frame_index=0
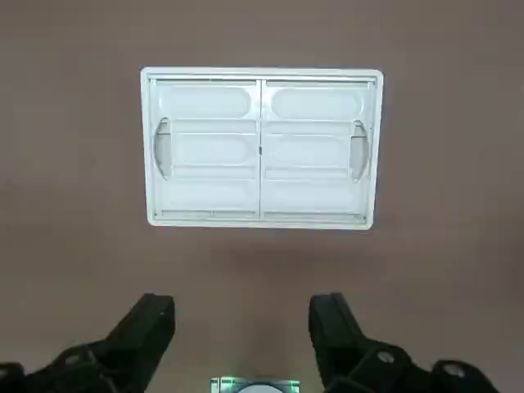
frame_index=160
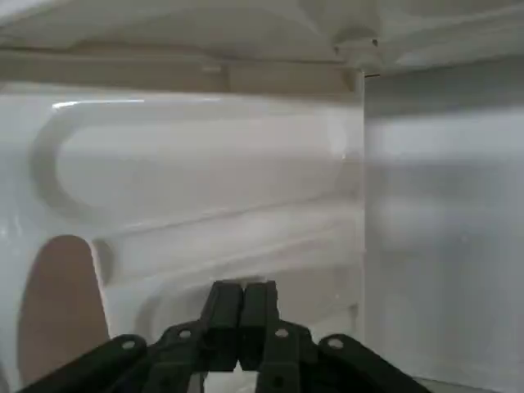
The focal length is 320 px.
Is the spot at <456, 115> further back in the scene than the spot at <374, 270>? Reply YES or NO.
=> NO.
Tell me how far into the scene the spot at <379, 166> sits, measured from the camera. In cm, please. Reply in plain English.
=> Somewhere near 23.0 centimeters.
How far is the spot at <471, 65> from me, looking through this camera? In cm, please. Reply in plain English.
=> 20.1 centimeters or so.
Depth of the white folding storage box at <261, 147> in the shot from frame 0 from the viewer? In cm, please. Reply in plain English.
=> It's 57.3 centimeters away.
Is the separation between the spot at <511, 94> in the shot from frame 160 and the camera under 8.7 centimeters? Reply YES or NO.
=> NO.
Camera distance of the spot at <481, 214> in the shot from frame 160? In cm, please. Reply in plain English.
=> Depth: 21.3 centimeters.
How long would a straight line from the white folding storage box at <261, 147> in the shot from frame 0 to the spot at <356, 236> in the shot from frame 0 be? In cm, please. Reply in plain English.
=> I'd say 25.7 centimeters.
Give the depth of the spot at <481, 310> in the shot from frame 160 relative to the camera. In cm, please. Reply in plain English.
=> It's 22.4 centimeters away.
